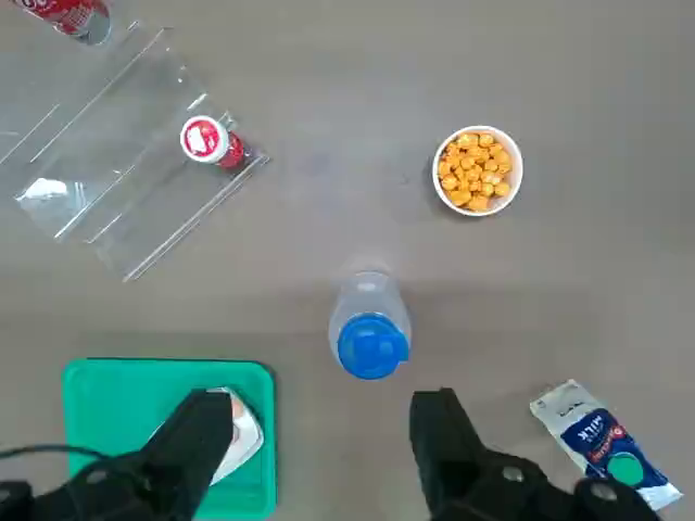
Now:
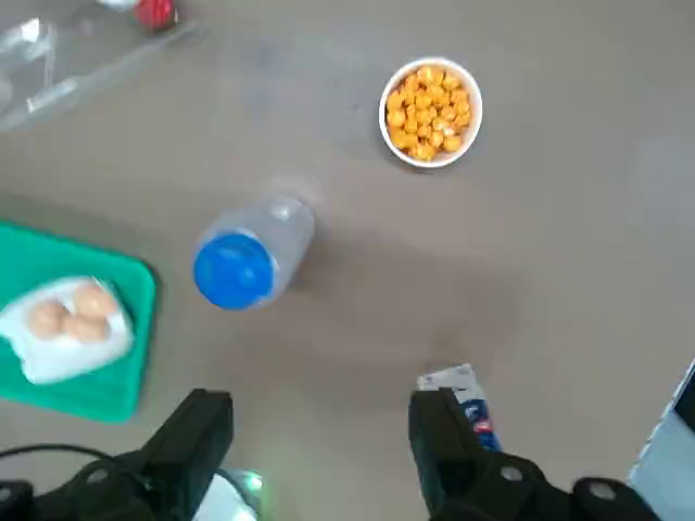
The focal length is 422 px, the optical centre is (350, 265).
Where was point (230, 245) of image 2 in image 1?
[365, 326]
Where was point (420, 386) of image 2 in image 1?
[534, 411]
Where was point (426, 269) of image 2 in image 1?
[507, 302]
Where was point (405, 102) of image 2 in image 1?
[453, 167]
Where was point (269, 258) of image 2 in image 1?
[396, 328]
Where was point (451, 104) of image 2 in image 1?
[491, 158]
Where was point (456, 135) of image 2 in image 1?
[503, 181]
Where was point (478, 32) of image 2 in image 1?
[493, 93]
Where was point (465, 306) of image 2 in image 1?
[553, 326]
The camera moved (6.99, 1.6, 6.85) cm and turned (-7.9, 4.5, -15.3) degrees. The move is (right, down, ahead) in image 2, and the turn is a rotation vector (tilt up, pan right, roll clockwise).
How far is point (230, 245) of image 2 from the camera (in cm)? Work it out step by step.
In image 1: (365, 326)
Lens distortion: small
Corrected for the turn = (365, 326) rotated by (7.9, -4.5, 15.3) degrees = (323, 265)
Disparity in x = 323 - 230 = 93 px
Pixels from centre = 323 - 350 = -27 px
Depth = (focal length × move right - pixels from centre × move ahead) / disparity = (422 × 6.99 - (-27) × 6.85) / 93 = (2949.78 - (-184.95)) / 93 = 3134.73 / 93 = 33.7 cm
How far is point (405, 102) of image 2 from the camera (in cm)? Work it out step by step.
In image 1: (453, 167)
Lens distortion: small
Corrected for the turn = (453, 167) rotated by (7.9, -4.5, 15.3) degrees = (452, 134)
Disparity in x = 452 - 405 = 47 px
Pixels from centre = 452 - 350 = 102 px
Depth = (focal length × move right - pixels from centre × move ahead) / disparity = (422 × 6.99 - 102 × 6.85) / 47 = (2949.78 - 698.7) / 47 = 2251.08 / 47 = 47.9 cm
